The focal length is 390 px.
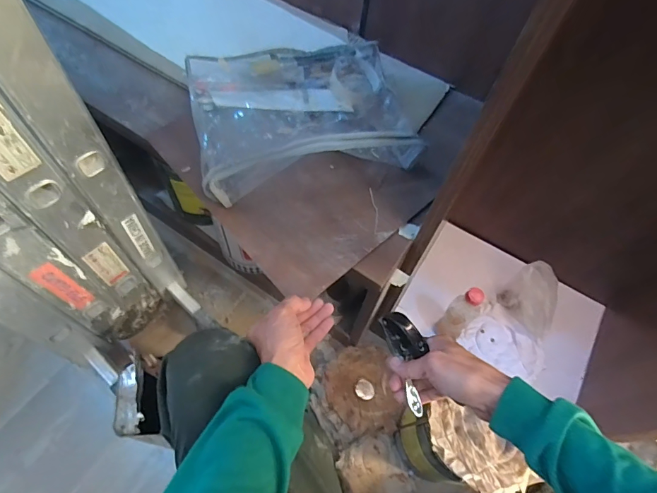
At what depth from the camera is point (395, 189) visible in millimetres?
588

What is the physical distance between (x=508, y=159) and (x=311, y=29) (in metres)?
0.468

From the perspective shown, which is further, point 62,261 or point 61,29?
point 61,29

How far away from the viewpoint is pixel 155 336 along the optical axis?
850mm

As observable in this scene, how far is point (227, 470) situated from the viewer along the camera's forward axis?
0.328 metres

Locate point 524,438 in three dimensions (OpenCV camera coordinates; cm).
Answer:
(17.6, 17.3, 35.3)

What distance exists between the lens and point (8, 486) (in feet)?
2.393

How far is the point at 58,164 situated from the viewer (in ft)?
1.574

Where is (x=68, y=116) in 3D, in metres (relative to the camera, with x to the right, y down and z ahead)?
(-0.300, -0.150, 0.453)

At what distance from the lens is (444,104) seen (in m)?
0.693

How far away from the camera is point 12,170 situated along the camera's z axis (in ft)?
1.430

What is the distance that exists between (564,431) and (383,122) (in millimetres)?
439

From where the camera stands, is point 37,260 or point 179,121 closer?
point 37,260

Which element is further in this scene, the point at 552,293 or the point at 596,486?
the point at 552,293

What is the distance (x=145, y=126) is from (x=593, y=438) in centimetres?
69.1

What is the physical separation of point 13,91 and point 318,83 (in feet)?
1.340

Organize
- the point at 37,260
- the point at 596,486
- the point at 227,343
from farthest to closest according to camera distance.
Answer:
the point at 37,260
the point at 227,343
the point at 596,486

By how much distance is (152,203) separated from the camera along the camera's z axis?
37.51 inches

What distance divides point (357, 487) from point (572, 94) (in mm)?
784

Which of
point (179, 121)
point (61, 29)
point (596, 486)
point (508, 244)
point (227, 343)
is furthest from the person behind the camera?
point (508, 244)

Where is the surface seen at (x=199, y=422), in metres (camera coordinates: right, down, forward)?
(-0.123, 0.168, 0.375)

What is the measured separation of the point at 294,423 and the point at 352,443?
1.507 feet

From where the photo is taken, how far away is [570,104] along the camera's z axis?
0.667m
